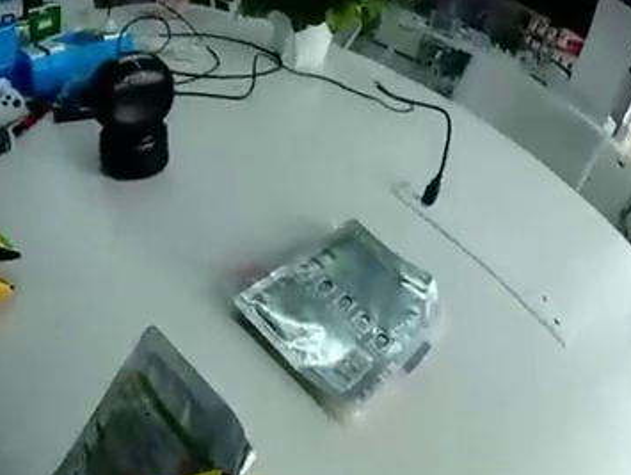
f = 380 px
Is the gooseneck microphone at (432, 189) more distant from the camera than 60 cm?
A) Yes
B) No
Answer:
B
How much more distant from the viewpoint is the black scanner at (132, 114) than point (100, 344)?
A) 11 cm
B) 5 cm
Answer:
A
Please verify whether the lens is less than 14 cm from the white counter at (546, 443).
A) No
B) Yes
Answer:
A
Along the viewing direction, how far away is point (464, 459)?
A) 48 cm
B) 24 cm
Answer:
B
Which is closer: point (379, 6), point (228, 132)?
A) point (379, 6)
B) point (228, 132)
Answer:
B
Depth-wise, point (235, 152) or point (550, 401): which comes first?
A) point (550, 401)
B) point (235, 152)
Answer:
A
